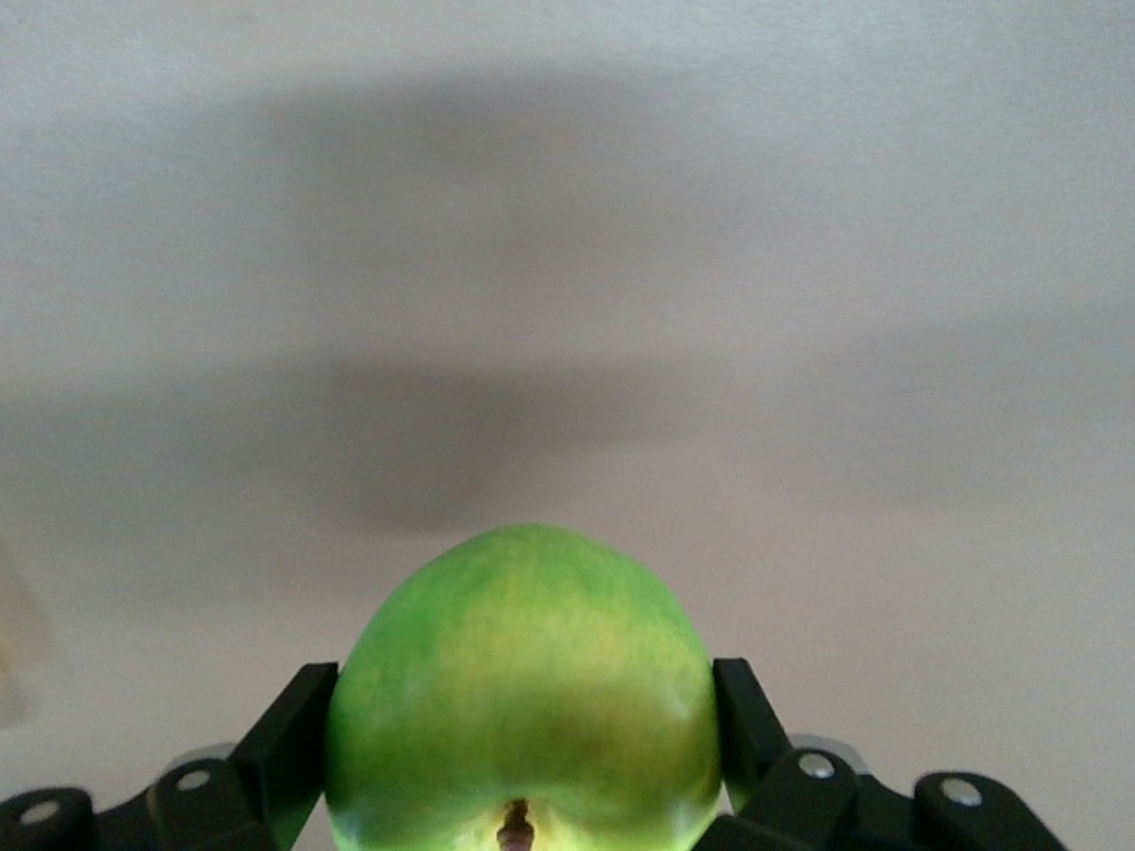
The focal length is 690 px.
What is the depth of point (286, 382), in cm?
29.6
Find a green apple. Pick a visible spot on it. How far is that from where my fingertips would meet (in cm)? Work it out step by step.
Where the fingertips would meet: at (526, 678), depth ≈ 16.4 cm
Green apple: at (525, 690), depth ≈ 11.8 cm
Forward = object depth − fingertip depth = 11.8 − 16.4 = -4.6 cm
Right of the fingertips ≈ 0.3 cm
Down from the fingertips ≈ -1.5 cm
Distance = √(forward² + right² + down²) = √((-4.6)² + 0.3² + (-1.5)²) = 4.8 cm
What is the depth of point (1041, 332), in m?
0.267
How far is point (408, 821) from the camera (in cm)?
11.8
